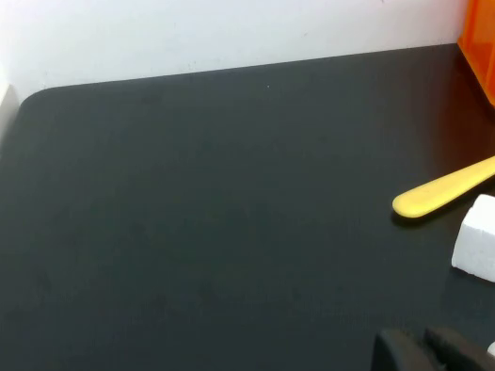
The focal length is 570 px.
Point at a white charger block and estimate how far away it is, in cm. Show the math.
Position in the image: (474, 253)
Endpoints: (474, 202), (474, 274)
Size in pixels = 274 - 202 = 72 px
Real size ≈ 4.0 cm
Distance from the camera = focal length * real size / size in pixels = 570 * 4.0 / 72 = 31.7 cm
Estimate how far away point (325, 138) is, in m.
0.441
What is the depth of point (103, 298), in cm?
34.8
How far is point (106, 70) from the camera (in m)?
0.554
